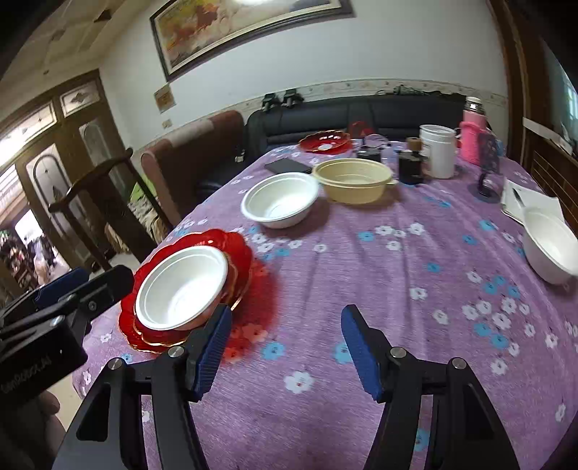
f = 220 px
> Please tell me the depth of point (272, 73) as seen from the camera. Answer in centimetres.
138.1
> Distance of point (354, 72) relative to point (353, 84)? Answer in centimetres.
10.1
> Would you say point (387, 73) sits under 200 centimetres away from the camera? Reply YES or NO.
YES
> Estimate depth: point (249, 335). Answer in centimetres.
22.4
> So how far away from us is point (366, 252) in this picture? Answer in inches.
11.0
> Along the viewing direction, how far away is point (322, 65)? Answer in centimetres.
122.8
